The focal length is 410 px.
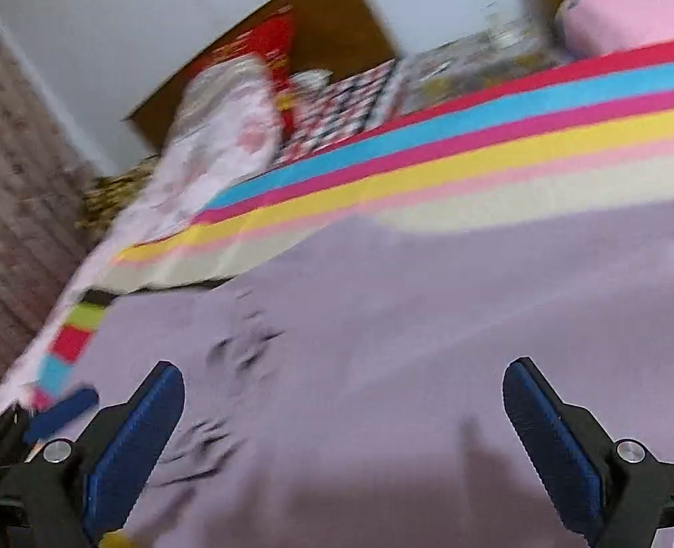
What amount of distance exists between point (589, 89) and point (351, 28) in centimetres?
134.4

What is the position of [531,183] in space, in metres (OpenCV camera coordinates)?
(0.144, -0.065, 0.276)

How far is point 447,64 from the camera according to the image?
116.2 centimetres

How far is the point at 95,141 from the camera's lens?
7.335 feet

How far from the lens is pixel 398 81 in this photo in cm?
124.4

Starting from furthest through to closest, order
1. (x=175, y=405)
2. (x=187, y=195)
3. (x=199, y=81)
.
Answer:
(x=199, y=81), (x=187, y=195), (x=175, y=405)

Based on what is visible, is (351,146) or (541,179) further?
(351,146)

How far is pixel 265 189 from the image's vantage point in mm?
556

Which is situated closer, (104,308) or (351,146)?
(351,146)

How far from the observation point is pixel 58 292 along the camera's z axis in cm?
191.7

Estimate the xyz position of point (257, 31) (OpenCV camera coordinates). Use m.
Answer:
(-0.314, -0.929, 1.370)

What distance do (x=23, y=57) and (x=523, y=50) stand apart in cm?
280.6

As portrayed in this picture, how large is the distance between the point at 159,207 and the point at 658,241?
5.163 ft

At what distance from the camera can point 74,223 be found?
6.827ft

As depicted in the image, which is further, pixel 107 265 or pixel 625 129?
pixel 107 265

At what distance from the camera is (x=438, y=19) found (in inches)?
51.41

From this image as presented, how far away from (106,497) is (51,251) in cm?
243.7

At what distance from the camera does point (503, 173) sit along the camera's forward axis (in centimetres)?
30.3

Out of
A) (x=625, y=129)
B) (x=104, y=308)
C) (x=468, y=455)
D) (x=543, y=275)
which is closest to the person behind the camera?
(x=468, y=455)

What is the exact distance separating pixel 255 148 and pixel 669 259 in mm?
1153

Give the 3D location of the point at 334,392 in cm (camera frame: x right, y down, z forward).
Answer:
(-0.2, 7.2, 24.3)

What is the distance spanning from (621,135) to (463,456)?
0.263 m

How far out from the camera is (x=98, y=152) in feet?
7.490
